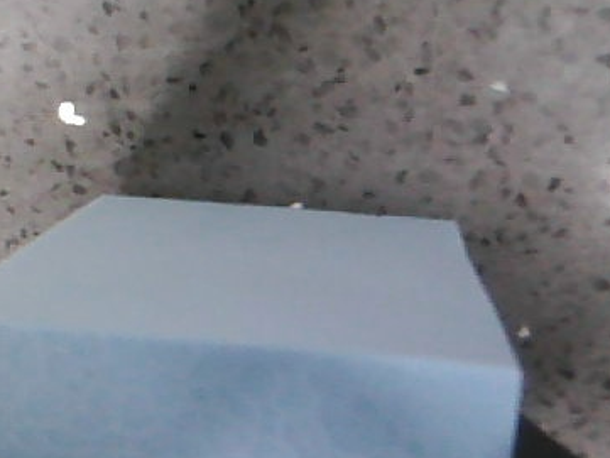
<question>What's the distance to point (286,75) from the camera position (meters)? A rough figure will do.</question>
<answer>0.14</answer>
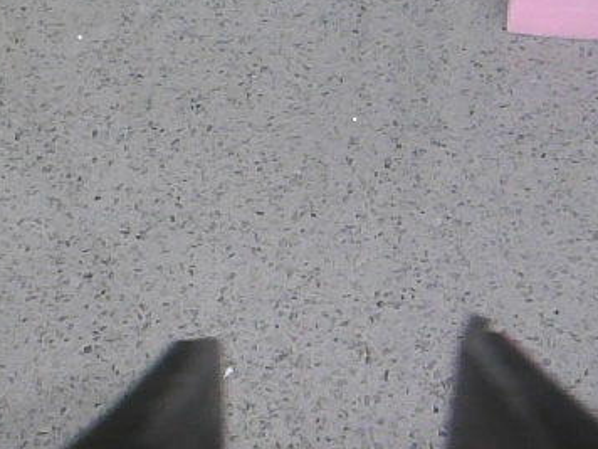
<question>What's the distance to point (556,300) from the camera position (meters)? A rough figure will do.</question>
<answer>0.29</answer>
